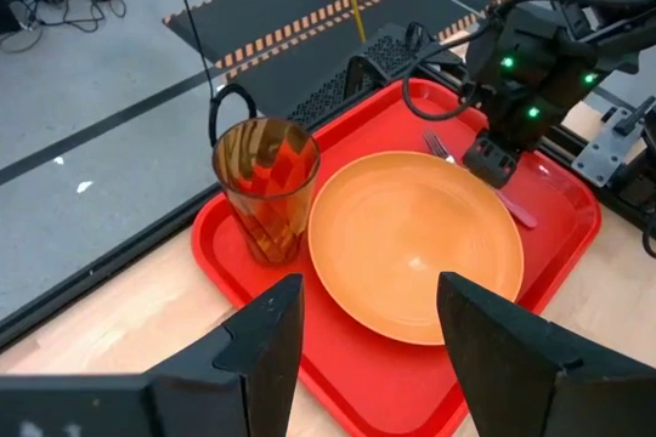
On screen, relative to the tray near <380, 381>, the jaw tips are higher.
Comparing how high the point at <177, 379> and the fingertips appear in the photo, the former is lower.
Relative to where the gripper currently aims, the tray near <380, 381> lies 3.3 cm to the right and 23.0 cm down.
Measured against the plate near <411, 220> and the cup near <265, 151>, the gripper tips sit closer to the cup.
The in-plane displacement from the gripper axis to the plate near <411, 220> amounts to 8.0 cm to the right and 11.0 cm down.
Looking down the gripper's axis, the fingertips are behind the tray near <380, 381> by 21.9 cm.
